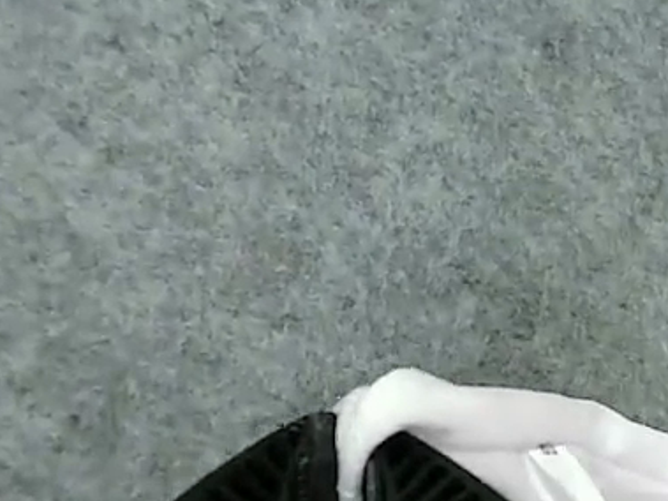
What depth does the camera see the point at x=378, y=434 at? Approx. 131 millimetres
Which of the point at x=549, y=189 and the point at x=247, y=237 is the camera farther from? The point at x=549, y=189
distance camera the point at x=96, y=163 Approx. 160 millimetres
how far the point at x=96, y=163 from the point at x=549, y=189 Approx. 102 millimetres
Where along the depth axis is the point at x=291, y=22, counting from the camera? Approx. 185 millimetres
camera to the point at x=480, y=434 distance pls Approx. 141 millimetres
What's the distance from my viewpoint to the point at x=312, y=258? Approx. 166 millimetres
